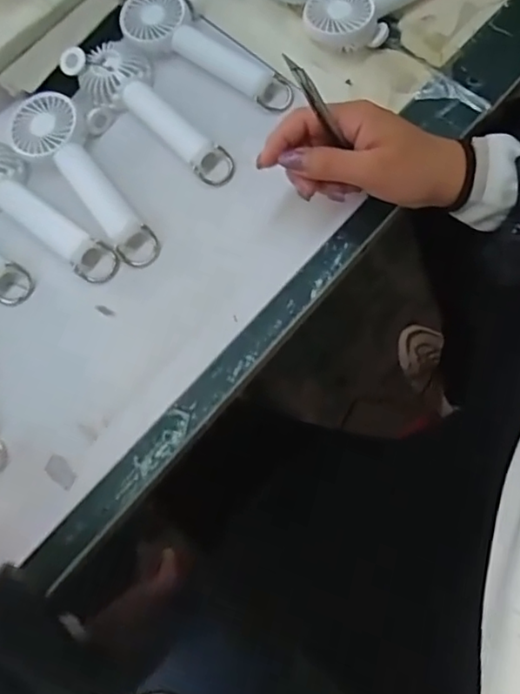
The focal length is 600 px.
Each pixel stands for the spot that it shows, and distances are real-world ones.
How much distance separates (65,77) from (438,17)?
0.310m

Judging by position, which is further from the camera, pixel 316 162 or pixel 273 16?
pixel 273 16

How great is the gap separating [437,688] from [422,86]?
43.5 cm

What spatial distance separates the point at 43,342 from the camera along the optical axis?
450mm

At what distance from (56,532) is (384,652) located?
10.31 inches

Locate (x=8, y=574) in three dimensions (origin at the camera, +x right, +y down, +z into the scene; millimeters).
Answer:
(-123, 102, 352)

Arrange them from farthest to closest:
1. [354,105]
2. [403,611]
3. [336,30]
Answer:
[403,611] → [336,30] → [354,105]

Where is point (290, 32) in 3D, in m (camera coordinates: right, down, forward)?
(0.025, -0.261, 0.446)

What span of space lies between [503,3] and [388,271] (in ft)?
2.244

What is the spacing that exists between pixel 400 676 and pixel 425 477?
0.133m

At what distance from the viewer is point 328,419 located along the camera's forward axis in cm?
112.3

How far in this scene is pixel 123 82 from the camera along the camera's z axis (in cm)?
44.9

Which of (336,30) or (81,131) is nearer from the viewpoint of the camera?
(336,30)

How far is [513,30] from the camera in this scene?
414 millimetres

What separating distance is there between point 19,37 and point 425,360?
67.9 cm

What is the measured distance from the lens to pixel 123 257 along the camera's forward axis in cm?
44.3

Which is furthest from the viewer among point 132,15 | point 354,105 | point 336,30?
point 132,15

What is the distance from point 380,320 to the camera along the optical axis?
109.3cm

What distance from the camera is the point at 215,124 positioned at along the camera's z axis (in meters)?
0.448

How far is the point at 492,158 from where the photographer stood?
0.355 metres

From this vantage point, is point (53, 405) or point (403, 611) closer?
point (53, 405)

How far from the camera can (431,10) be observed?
16.78 inches

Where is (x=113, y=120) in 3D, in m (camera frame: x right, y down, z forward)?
(-0.122, -0.189, 0.472)
